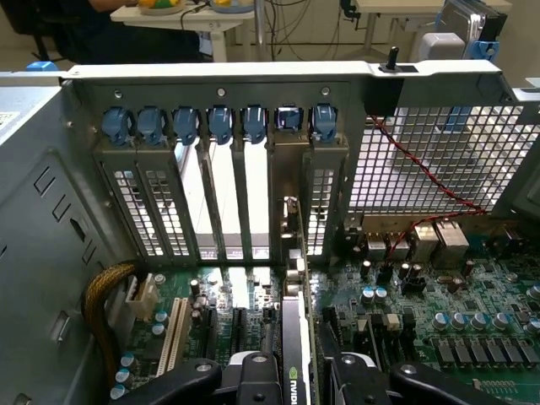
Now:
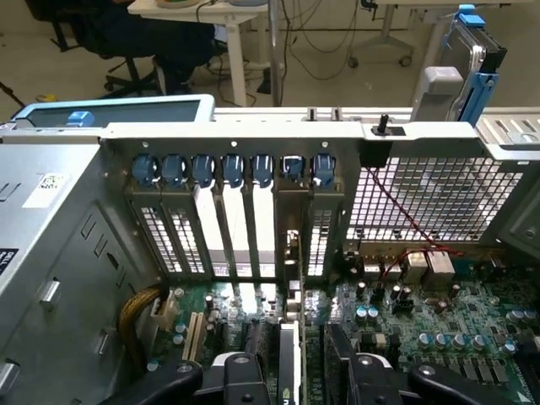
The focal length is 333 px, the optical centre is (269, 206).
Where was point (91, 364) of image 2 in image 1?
[46, 351]
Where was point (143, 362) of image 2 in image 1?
[116, 356]
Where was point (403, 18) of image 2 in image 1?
[384, 31]
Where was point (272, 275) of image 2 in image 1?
[266, 257]
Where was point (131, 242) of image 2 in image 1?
[102, 214]
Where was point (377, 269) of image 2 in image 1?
[383, 246]
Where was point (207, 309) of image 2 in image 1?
[192, 295]
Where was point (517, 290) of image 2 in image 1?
[535, 266]
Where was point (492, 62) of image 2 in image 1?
[492, 30]
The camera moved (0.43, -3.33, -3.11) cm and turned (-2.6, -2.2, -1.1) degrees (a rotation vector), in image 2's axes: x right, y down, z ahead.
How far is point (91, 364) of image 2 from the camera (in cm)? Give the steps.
Same point in image 1: (46, 351)
Lens distortion: small
Without the rotation = (46, 351) rotated by (2.6, 2.2, 1.1) degrees = (65, 326)
Disparity in y = 326 - 364 = -38 px
Pixels from centre = 326 - 206 = 120 px
Depth = (focal length · move down - pixels from centre · move ahead) / disparity = (333 · (-3.33) - 120 · (-3.11)) / (-38) = (-1108.89 - (-373.2)) / (-38) = -735.69 / (-38) = 19.4 cm
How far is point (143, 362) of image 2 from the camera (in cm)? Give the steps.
Same point in image 1: (116, 356)
Lens distortion: small
Without the rotation = (116, 356) rotated by (2.6, 2.2, 1.1) degrees = (131, 333)
Disparity in y = 333 - 362 = -29 px
Pixels from centre = 333 - 206 = 127 px
Depth = (focal length · move down - pixels from centre · move ahead) / disparity = (333 · (-3.33) - 127 · (-3.11)) / (-29) = (-1108.89 - (-394.97)) / (-29) = -713.92 / (-29) = 24.6 cm
